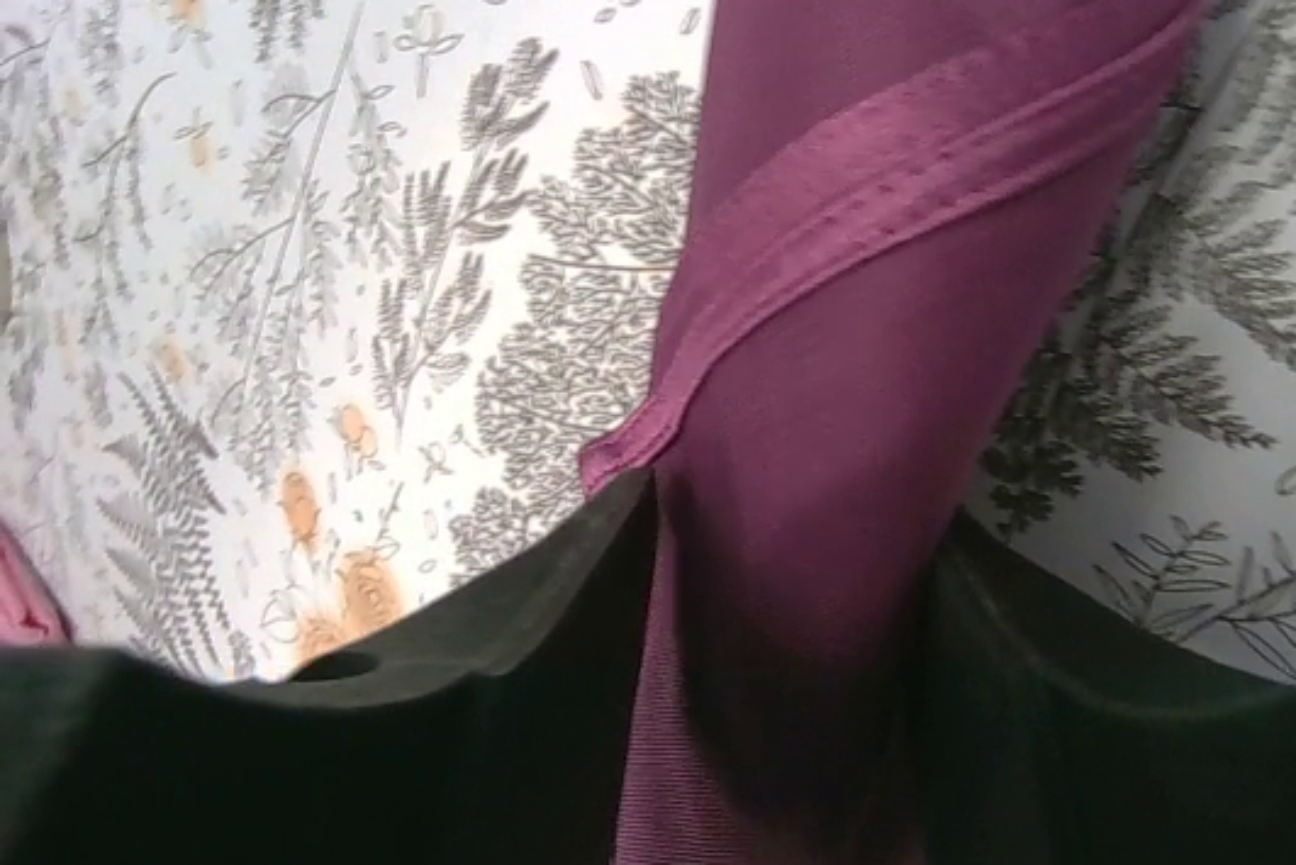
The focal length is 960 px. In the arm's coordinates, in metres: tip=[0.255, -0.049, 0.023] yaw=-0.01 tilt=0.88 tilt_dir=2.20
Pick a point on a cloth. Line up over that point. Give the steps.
Cloth: pixel (934, 93)
Going straight down, the gripper lands at: (824, 466)
Gap right in the picture ≈ 0.037 m
Gap up in the picture ≈ 0.056 m
Picture right, in the arm's axes = (cos(yaw), sin(yaw)) = (cos(-0.01), sin(-0.01)) = (1.000, -0.010)
Picture up, in the arm's axes = (-sin(yaw), cos(yaw)) = (0.010, 1.000)
Move = gap right × picture right + gap up × picture up = 0.037 × (1.000, -0.010) + 0.056 × (0.010, 1.000) = (0.038, 0.056) m
New position = tip + move = (0.255, -0.049) + (0.038, 0.056) = (0.293, 0.007) m
Distance to move = √(0.038² + 0.056²) = 0.068 m
Already lined up (within 0.02 m)? 0.068 ≥ 0.02, so no
